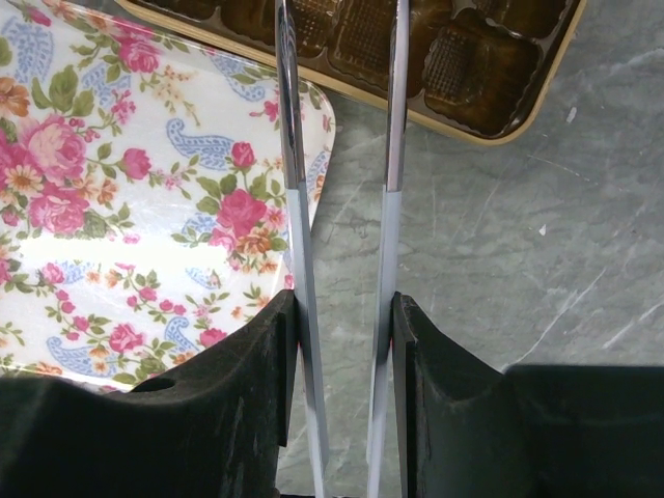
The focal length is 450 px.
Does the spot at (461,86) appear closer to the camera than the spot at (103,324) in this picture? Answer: Yes.
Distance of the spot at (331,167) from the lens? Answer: Looks like 9.6 inches.
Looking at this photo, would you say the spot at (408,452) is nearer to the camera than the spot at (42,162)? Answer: Yes.
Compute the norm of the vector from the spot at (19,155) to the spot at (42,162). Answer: It comes to 0.4 inches.
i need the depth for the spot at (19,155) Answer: The camera is 9.3 inches from the spot at (19,155).
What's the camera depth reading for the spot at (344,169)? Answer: 9.7 inches from the camera.
